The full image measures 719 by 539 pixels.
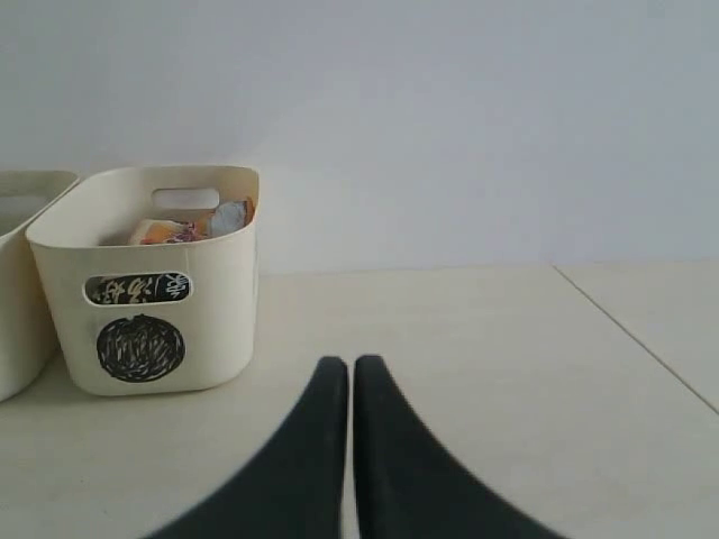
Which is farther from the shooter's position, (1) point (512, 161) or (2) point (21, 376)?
(1) point (512, 161)

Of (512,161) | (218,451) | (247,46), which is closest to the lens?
(218,451)

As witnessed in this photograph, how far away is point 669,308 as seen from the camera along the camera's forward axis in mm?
638

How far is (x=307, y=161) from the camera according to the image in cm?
64.7

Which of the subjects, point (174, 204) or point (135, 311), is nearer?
point (135, 311)

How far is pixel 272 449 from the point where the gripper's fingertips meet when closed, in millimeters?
43

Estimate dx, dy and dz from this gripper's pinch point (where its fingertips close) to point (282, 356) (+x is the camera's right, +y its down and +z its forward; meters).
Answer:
(-0.072, 0.075, 0.415)

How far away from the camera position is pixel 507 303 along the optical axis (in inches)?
25.27

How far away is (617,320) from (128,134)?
574mm

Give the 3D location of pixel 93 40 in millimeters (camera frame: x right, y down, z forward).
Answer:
(-268, -209, 568)

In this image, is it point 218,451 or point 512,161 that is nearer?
point 218,451

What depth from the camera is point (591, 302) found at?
2.127 ft

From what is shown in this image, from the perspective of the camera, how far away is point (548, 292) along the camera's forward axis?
671mm

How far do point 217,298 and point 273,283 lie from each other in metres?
0.23

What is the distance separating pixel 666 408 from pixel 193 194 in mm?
527

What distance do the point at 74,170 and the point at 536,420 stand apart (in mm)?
543

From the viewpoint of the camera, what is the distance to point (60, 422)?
17.52 inches

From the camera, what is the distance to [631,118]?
2.180ft

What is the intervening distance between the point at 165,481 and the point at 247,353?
0.457 ft

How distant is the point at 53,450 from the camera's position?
1.364ft

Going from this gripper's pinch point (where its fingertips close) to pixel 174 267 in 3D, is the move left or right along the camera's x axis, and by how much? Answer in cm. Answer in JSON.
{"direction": "left", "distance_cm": 13.9}

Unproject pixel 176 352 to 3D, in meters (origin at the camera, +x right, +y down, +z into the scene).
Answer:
(-0.149, 0.087, 0.458)

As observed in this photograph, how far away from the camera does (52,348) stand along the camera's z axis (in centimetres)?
51.8

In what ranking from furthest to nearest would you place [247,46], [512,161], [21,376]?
[512,161] → [247,46] → [21,376]

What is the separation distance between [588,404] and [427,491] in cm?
45.9

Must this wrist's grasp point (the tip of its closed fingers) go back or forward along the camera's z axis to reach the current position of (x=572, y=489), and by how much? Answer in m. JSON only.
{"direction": "forward", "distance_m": 0.269}

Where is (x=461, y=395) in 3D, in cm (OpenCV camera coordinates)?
(9.0, 13.0, 48.2)
